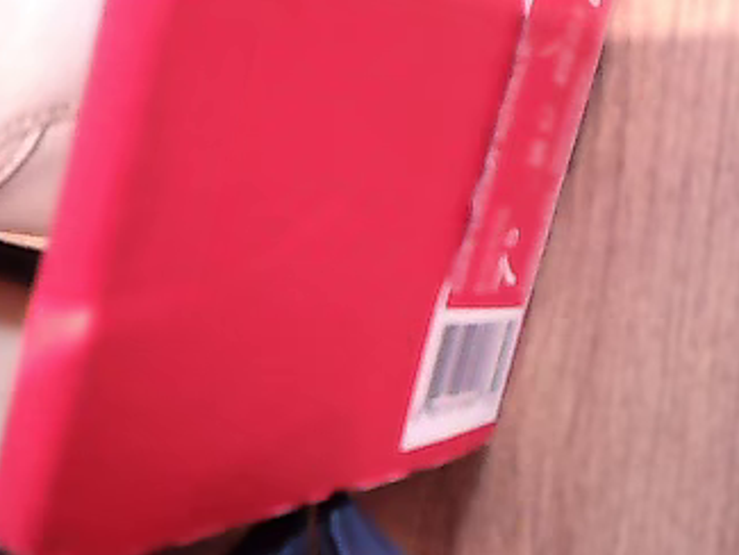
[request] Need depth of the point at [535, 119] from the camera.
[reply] About 0.147 m.
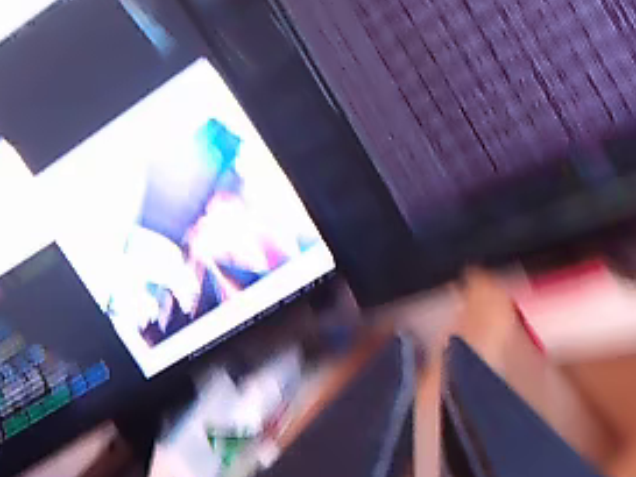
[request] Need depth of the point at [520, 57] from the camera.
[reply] About 0.598 m.
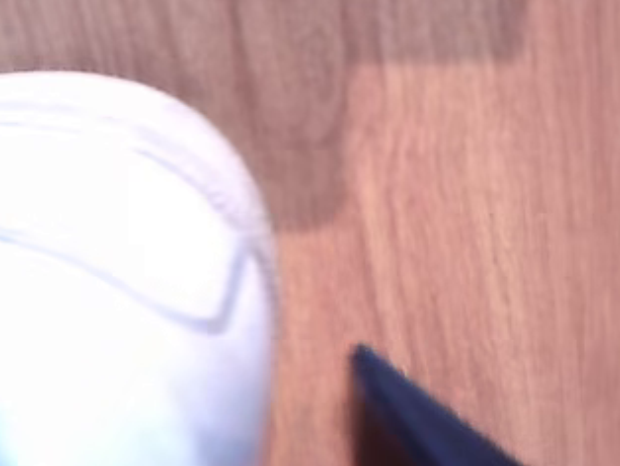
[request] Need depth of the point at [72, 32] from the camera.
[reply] About 0.154 m.
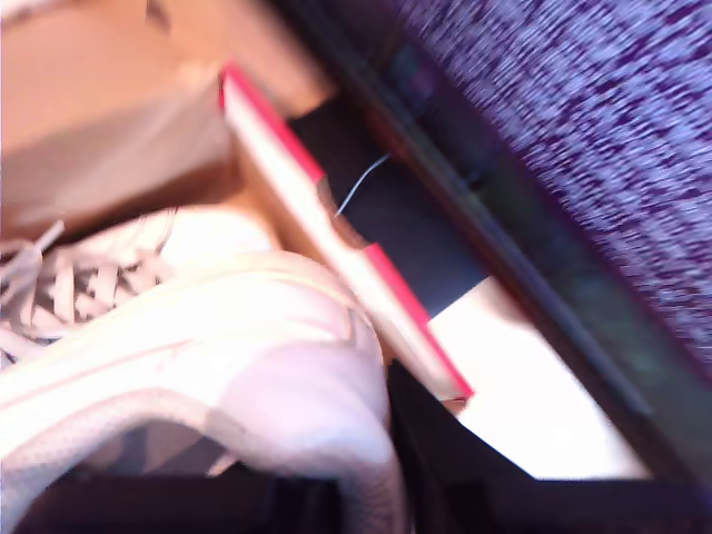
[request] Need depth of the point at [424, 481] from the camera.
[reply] About 0.085 m.
